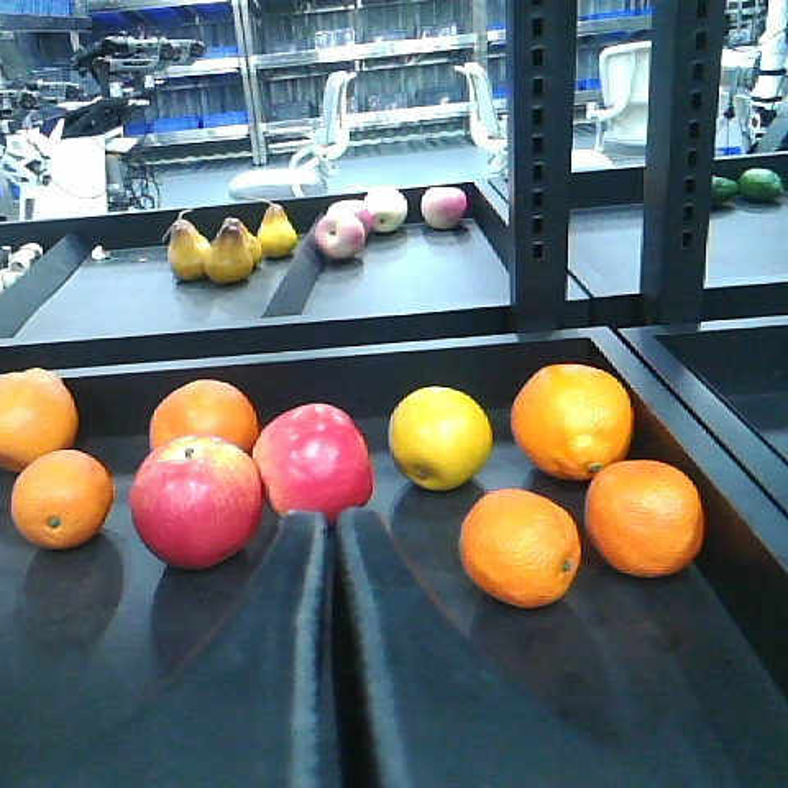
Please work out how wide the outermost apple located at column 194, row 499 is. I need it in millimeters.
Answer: I'd estimate 95mm.
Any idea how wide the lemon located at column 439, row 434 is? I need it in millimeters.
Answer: I'd say 83mm.
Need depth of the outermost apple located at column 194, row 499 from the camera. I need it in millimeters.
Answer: 568mm, roughly.
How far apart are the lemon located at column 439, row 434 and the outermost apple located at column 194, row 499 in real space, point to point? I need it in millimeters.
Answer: That's roughly 199mm.
